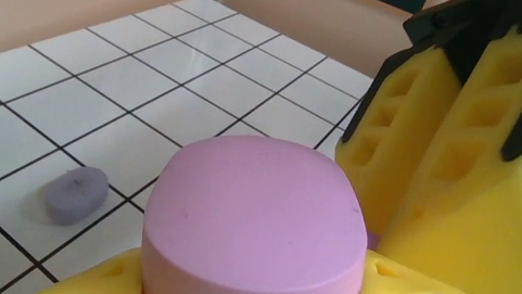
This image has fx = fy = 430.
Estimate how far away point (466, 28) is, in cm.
12.4
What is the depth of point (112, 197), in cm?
41.6
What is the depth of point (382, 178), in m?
0.111
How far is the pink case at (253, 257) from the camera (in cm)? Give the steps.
Physical size ≈ 3.5 cm
Endpoints: (142, 257), (364, 257)
Size in the image = 364 - 142 = 222 px
Depth = focal length × physical size / size in the image = 430 × 3.5 / 222 = 6.8 cm
